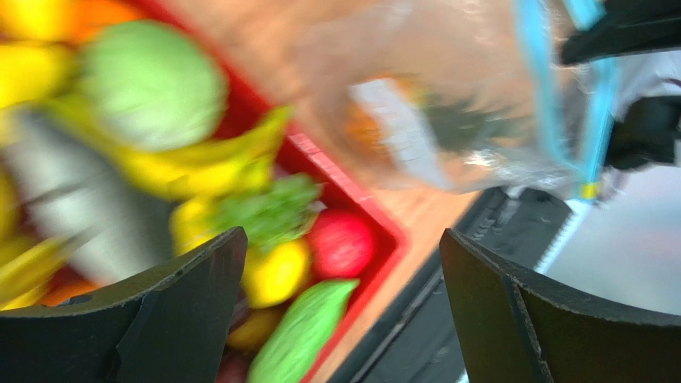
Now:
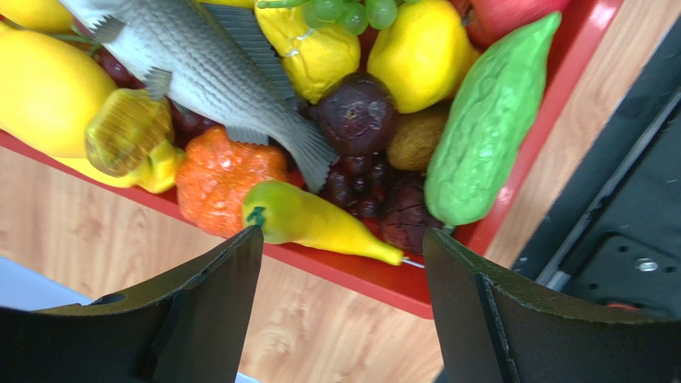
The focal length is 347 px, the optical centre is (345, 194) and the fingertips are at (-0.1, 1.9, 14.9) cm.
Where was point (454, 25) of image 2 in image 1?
[302, 263]
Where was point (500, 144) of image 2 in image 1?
[307, 353]
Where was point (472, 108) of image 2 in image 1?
[298, 324]
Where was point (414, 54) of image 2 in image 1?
[273, 274]
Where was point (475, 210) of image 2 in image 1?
out of view
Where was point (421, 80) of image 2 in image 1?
[272, 291]
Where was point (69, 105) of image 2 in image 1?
out of view
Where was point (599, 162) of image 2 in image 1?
[355, 359]
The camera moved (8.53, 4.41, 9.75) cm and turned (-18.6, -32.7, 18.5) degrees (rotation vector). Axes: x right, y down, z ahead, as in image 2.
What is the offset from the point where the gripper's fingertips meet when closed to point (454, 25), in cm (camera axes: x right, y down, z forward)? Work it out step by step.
In image 1: (302, 263)
Lens distortion: small
Without the rotation = (302, 263) rotated by (18.6, 32.7, -18.5) degrees = (517, 125)
Parallax in y = 125 - 25 = 100 px
Pixels from centre = 125 - 194 = -69 px
Depth = (focal length * move down - pixels from centre * move ahead) / parallax = (347 * 4.41 - (-69) * 9.75) / 100 = (1530.27 - (-672.75)) / 100 = 2203.02 / 100 = 22.0 cm
Right of the camera ≈ 7.0 cm
Down from the camera ≈ -10.9 cm
From the fingertips = (right, down, depth) - fingertips = (7.0, -10.9, 22.0) - (-0.1, 1.9, 14.9) = (7.1, -12.8, 7.1) cm
Is that point where the fingertips would close? no
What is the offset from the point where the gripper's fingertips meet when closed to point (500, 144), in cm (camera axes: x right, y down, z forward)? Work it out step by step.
In image 1: (307, 353)
Lens distortion: small
Without the rotation = (307, 353) rotated by (18.6, 32.7, -18.5) degrees = (549, 212)
Parallax in y = 212 - 144 = 68 px
Pixels from centre = 212 - 194 = 18 px
Depth = (focal length * move down - pixels from centre * move ahead) / parallax = (347 * 4.41 - 18 * 9.75) / 68 = (1530.27 - 175.5) / 68 = 1354.77 / 68 = 19.9 cm
Right of the camera = (x - centre x) * depth / focal length = (500 - 345) * 19.9 / 347 = 8.9 cm
Down from the camera = (y - centre y) * depth / focal length = (144 - 194) * 19.9 / 347 = -2.9 cm
From the fingertips = (right, down, depth) - fingertips = (8.9, -2.9, 19.9) - (-0.1, 1.9, 14.9) = (9.0, -4.8, 5.0) cm
Is that point where the fingertips would close? no
